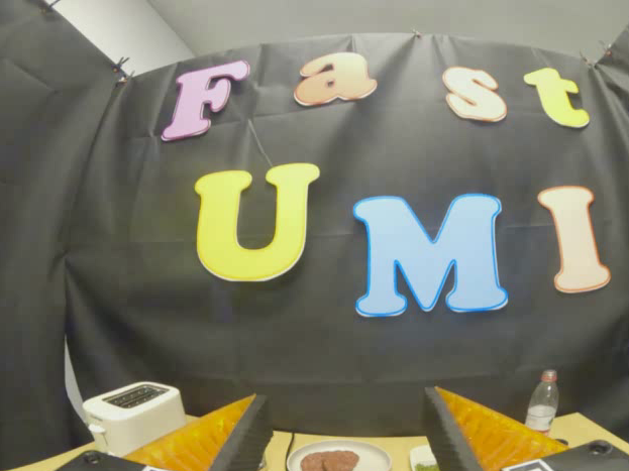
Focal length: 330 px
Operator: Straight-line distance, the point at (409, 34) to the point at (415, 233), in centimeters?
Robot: 89.7 centimeters
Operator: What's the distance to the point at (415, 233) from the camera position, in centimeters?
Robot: 74.1 centimeters
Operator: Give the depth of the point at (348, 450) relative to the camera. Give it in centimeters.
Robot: 56.5 centimeters
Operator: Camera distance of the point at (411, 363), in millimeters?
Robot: 676 millimeters
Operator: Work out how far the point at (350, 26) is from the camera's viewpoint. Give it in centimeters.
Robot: 213.5 centimeters
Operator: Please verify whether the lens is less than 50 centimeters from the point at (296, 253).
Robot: no
